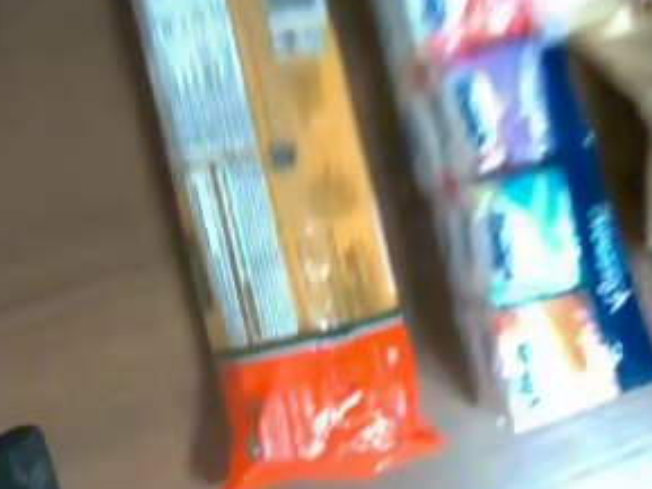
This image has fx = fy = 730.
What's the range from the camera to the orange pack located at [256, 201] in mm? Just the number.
307

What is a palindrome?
A palindrome is a word or phrase that reads the same forwards and backwards, such as "level".

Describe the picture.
A blurry close-up shows a long golden-orange pack with a red end beside a multicoloured pack with a dark blue strip, both on a brown surface.

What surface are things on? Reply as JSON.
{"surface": "brown, wood-like surface"}

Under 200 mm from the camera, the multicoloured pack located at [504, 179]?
no

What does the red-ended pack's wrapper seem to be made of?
It seems to be made of shiny plastic film.

